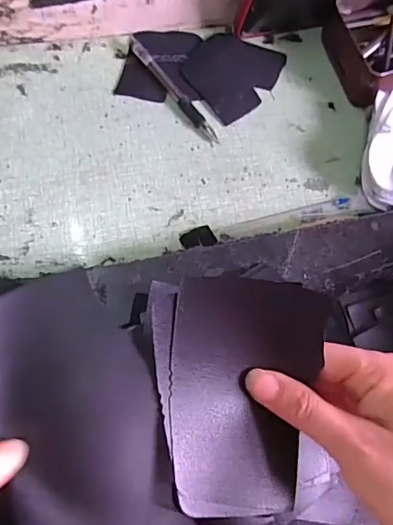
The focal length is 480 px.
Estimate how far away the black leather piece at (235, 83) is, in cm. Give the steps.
Opposite edges: (215, 114), (285, 54)
True span ≈ 8.7 cm
Span in the image = √((285 − 215)² + (114 − 54)²) = 92 px
Distance = focal length × true span ÷ span in the image = 480 × 8.7 ÷ 92 = 45.4 cm
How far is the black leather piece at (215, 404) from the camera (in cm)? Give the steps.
Opposite edges: (239, 276), (239, 518)
True span ≈ 11.4 cm
Span in the image = 518 − 276 = 242 px
Distance = focal length × true span ÷ span in the image = 480 × 11.4 ÷ 242 = 22.6 cm
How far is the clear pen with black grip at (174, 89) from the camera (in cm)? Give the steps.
Opposite edges: (129, 36), (217, 143)
True span ≈ 12.5 cm
Span in the image = √((217 − 129)² + (143 − 36)²) = 139 px
Distance = focal length × true span ÷ span in the image = 480 × 12.5 ÷ 139 = 43.2 cm
